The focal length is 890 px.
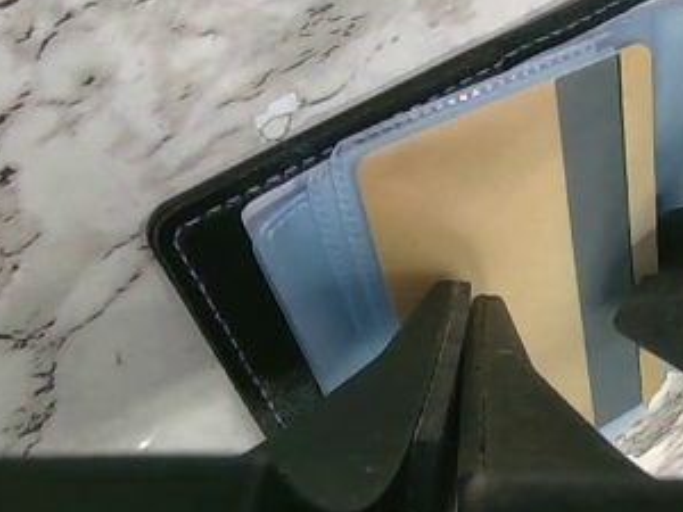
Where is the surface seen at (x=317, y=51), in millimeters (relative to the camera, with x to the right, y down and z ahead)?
(-3, -29, 126)

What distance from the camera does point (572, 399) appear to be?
182mm

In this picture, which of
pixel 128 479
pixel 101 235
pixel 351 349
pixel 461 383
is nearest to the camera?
pixel 128 479

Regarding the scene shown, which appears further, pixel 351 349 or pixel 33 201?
pixel 351 349

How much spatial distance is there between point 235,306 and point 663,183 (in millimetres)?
83

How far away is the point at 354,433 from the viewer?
0.088 m

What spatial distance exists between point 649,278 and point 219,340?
0.079 m

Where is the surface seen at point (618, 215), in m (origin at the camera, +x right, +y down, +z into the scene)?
(0.051, -0.007, 0.158)

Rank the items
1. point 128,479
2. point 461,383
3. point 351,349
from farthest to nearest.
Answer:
point 351,349, point 461,383, point 128,479

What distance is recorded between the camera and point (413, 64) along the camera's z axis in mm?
134

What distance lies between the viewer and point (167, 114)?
0.122 metres

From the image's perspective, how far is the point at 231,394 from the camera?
0.154 metres

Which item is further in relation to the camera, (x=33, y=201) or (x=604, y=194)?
(x=604, y=194)

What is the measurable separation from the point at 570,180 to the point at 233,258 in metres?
0.058

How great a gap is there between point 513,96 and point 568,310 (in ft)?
0.161

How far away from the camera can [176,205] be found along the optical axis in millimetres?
129

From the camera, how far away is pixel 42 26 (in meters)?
0.110

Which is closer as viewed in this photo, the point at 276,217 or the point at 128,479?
the point at 128,479

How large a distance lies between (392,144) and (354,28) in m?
0.018

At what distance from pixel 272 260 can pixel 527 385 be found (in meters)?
0.050

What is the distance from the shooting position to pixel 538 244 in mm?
155

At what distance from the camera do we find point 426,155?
13.6 centimetres

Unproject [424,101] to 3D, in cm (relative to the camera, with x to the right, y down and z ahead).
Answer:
(1.3, -2.4, 13.5)
